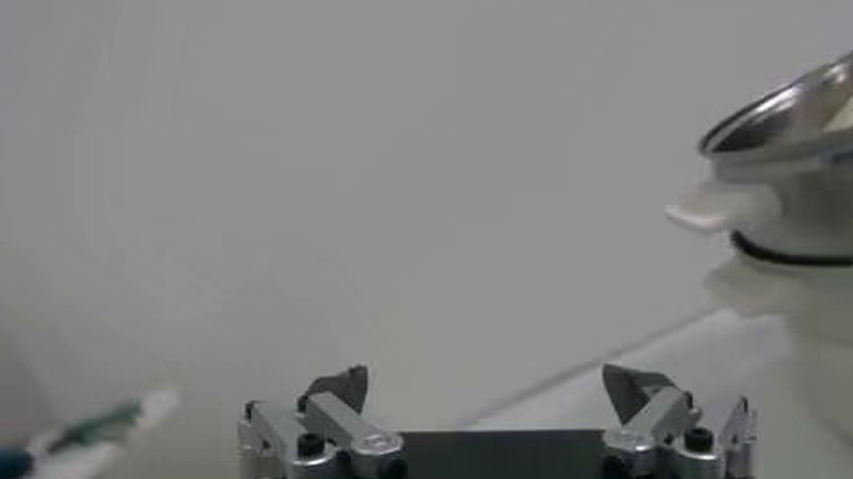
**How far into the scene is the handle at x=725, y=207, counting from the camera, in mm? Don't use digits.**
three hundred fifty-one millimetres

